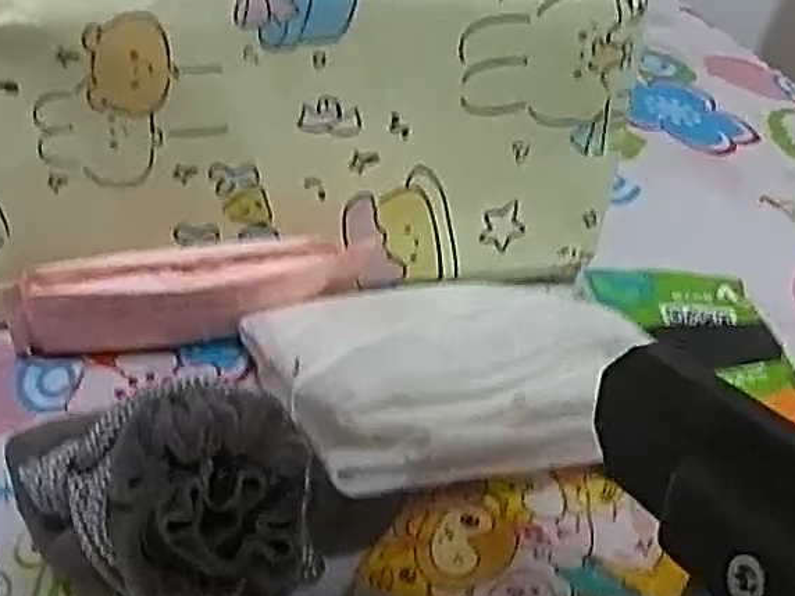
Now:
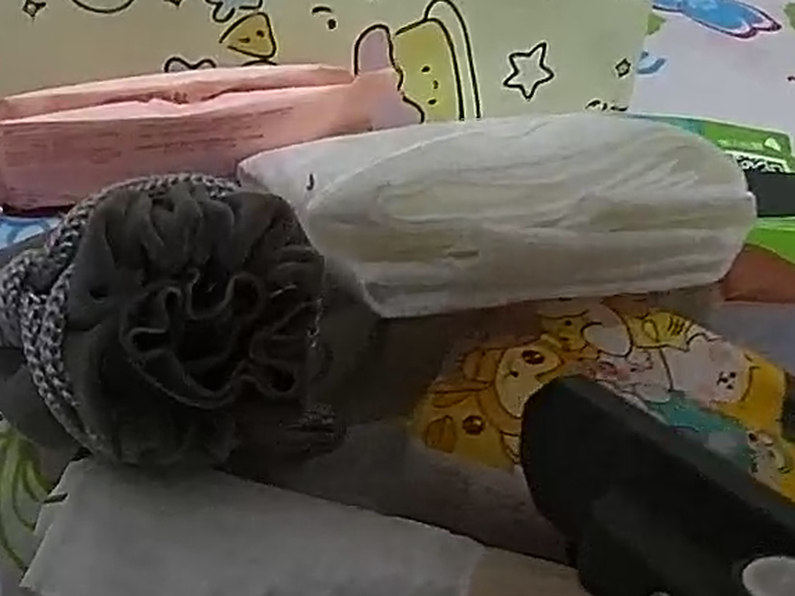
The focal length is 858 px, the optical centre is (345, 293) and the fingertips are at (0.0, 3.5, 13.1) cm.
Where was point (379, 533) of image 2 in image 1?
out of view
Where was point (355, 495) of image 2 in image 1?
out of view
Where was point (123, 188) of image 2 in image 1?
[146, 384]
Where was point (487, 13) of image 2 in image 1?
[462, 179]
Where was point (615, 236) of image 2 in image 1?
[540, 427]
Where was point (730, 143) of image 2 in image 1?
[682, 296]
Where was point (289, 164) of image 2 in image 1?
[281, 336]
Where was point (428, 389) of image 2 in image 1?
[378, 542]
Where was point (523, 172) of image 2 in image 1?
[467, 376]
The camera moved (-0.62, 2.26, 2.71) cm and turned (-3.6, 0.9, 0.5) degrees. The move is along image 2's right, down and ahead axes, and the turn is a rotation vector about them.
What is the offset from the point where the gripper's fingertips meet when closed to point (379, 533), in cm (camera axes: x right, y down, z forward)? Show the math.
Match in image 1: out of view, so can't triangulate
Depth: about 10.6 cm
Right of the camera = (x - centre x) * depth / focal length = (379 - 345) * 10.6 / 858 = 0.4 cm
Down from the camera = (y - centre y) * depth / focal length = (533 - 293) * 10.6 / 858 = 3.0 cm
Offset = (right, down, depth) - fingertips = (0.4, 3.0, 10.6) - (0.0, 3.5, 13.1) = (0.4, -0.5, -2.5) cm
If I closed now, would that point be between the fingertips? maybe
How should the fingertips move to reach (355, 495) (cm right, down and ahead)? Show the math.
Match in image 1: out of view, so can't triangulate
Depth: about 12.5 cm
Right of the camera = (x - centre x) * depth / focal length = (355 - 345) * 12.5 / 858 = 0.1 cm
Down from the camera = (y - centre y) * depth / focal length = (495 - 293) * 12.5 / 858 = 2.9 cm
Offset = (right, down, depth) - fingertips = (0.1, 2.9, 12.5) - (0.0, 3.5, 13.1) = (0.1, -0.6, -0.6) cm
If I closed now, would that point be between the fingertips? yes
